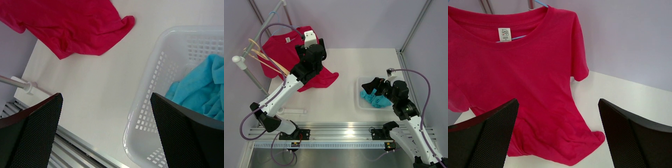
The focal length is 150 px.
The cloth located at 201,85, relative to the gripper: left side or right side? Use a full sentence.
The cloth located at 201,85 lies to the gripper's right.
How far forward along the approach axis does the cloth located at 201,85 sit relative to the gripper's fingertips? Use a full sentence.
The gripper's remaining advance to be level with the cloth located at 201,85 is 9.2 centimeters.
